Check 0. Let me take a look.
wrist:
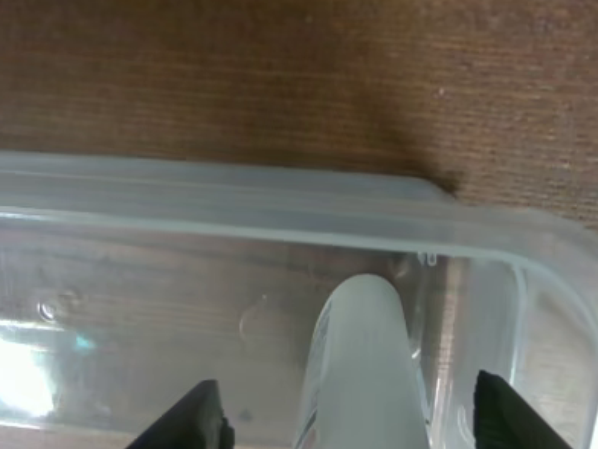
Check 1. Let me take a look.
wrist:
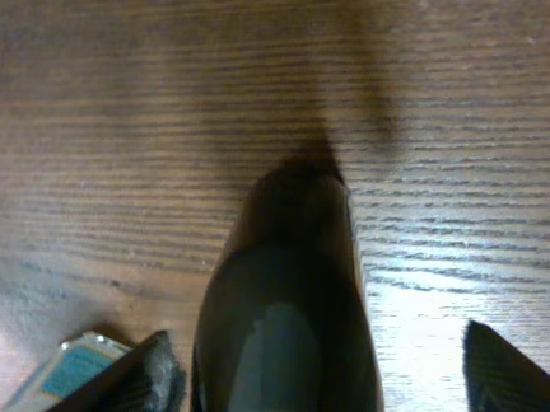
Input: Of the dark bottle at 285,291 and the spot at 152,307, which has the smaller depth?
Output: dark bottle at 285,291
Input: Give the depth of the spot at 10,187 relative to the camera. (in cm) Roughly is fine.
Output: 14
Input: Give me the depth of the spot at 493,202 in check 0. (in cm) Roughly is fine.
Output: 16
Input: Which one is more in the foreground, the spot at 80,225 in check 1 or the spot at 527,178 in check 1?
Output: spot at 527,178 in check 1
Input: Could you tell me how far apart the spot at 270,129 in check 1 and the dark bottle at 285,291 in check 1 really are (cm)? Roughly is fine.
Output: 7
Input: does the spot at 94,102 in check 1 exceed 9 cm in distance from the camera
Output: yes
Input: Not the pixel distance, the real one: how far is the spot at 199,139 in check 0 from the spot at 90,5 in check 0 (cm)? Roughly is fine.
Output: 6
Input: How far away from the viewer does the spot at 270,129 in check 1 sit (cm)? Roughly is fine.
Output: 12
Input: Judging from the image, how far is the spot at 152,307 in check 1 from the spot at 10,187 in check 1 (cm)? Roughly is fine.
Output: 6
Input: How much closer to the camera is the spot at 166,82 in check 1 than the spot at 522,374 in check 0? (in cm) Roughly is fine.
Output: 5
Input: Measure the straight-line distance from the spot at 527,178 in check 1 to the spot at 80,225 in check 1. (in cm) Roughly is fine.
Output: 15
